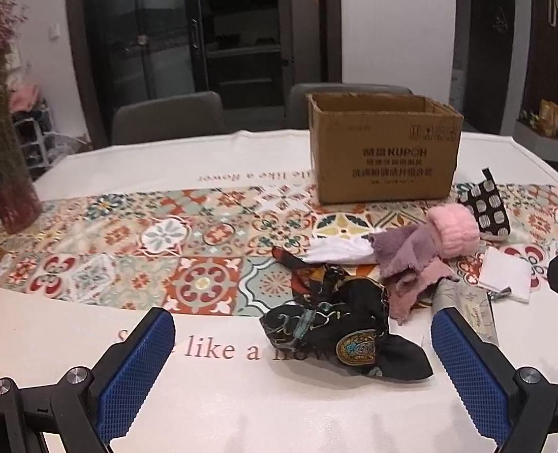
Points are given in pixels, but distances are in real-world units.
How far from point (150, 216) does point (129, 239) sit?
0.066 metres

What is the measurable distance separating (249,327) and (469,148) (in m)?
0.699

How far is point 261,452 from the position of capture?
0.703 feet

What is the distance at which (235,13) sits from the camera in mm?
3008

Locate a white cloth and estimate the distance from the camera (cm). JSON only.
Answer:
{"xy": [340, 250], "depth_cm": 39.4}

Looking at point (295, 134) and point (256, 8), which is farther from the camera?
point (256, 8)

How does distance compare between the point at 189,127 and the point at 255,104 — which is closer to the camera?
the point at 189,127

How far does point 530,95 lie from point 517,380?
300.9cm

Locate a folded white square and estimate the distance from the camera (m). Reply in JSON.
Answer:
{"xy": [507, 275], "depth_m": 0.329}

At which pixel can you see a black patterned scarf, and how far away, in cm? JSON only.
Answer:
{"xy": [347, 328], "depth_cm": 24.9}

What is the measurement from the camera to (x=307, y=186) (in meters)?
0.556

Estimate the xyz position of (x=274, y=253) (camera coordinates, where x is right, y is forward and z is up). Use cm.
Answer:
(-0.6, 40.1, -3.5)

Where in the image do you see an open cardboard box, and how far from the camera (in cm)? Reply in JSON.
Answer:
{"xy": [385, 150], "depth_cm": 43.9}

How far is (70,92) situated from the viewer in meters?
1.532

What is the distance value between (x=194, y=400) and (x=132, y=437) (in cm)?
7.6

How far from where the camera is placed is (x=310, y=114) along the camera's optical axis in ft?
1.607

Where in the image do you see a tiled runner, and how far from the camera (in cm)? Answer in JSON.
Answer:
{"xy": [129, 252], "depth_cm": 44.4}

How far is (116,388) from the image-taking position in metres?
0.070

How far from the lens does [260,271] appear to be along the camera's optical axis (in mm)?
394

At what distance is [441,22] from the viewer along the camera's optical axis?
3.819 feet

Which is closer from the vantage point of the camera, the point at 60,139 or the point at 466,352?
the point at 466,352

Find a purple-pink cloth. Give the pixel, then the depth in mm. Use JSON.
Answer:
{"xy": [403, 267], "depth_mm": 311}

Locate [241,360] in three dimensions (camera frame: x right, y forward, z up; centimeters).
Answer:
(-4.0, 29.2, -13.5)
